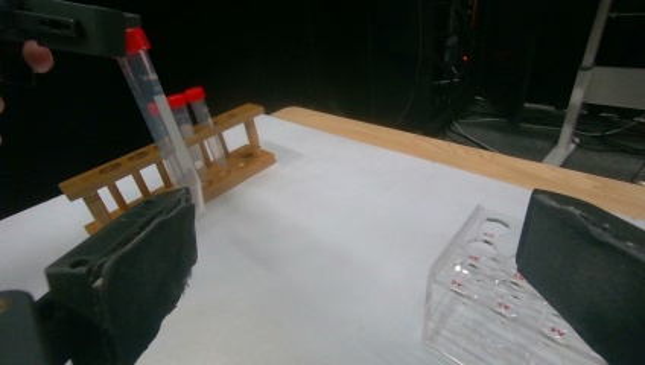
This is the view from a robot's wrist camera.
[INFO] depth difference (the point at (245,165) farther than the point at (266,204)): 2.4 inches
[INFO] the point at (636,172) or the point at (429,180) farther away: the point at (636,172)
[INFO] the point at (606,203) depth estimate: 13.9 inches
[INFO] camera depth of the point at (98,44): 6.5 inches
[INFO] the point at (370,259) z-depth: 12.0 inches
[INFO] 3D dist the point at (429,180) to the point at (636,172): 57.4 inches
